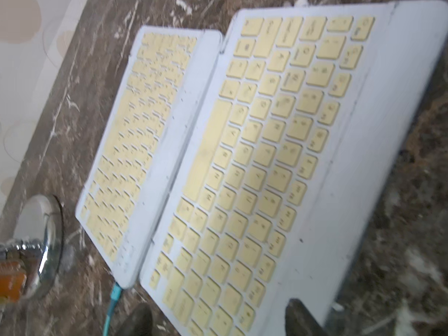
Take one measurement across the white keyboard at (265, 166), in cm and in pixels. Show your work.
True size ≈ 14.9 cm
Edges: (190, 134), (371, 211)
Size in pixels = √((371 − 190)² + (211 − 134)²) = 197 px
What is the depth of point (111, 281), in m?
0.266
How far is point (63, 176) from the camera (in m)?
0.388
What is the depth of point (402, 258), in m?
0.124
